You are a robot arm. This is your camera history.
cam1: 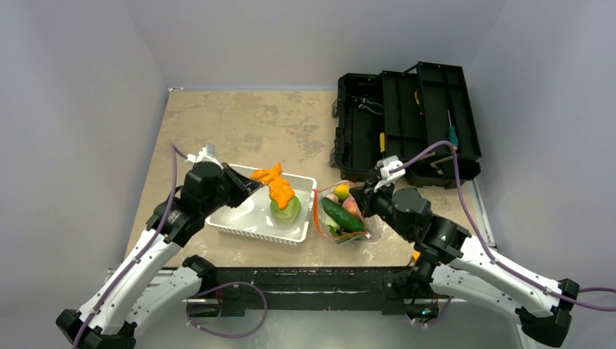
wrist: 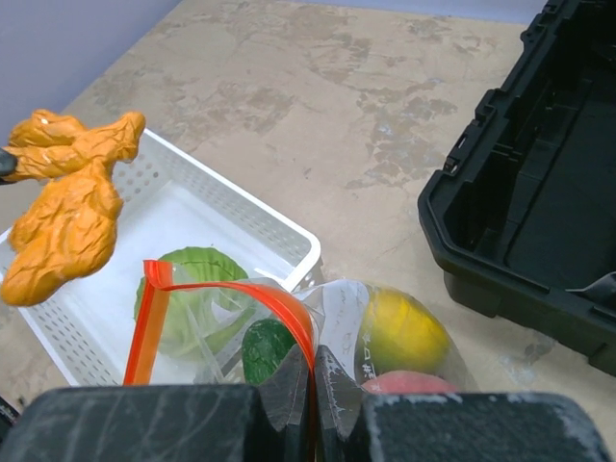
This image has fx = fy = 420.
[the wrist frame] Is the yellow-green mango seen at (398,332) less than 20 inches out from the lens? Yes
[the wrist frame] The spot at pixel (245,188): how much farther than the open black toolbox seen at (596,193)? About 4.5 inches.
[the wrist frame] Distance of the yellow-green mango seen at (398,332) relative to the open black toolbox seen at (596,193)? Around 10.6 inches, point to point.
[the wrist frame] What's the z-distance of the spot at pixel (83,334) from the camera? Around 17.1 inches.
